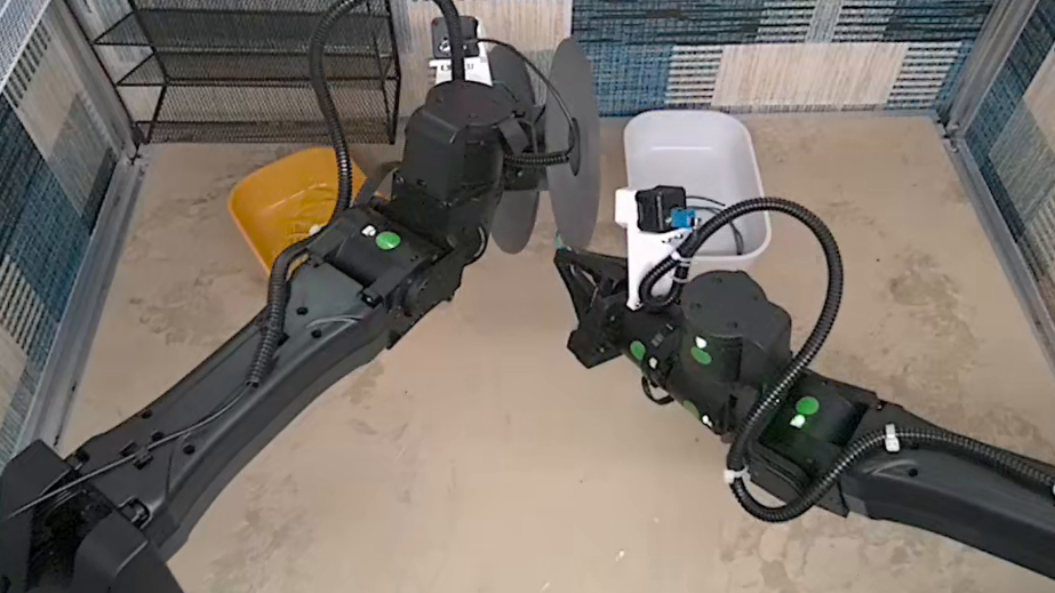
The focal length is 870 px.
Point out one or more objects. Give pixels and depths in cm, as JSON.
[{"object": "black wire mesh shelf", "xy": [214, 15], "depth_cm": 112.4}]
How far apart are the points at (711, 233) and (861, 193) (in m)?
0.61
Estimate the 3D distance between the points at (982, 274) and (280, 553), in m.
0.88
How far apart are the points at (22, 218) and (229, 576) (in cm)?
48.4
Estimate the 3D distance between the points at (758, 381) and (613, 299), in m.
0.13
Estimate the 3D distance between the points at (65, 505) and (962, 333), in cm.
94.6
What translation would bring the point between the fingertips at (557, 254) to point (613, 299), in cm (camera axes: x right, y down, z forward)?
3.7, 2.9, -9.7
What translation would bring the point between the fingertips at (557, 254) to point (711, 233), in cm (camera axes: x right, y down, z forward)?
10.8, -2.1, -11.0
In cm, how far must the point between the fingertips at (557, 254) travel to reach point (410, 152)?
22.7
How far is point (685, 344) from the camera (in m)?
0.59
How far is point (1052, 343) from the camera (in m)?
1.06
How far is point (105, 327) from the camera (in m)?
1.03
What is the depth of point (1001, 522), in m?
0.50
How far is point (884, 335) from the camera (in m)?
1.02
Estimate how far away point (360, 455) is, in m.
0.93
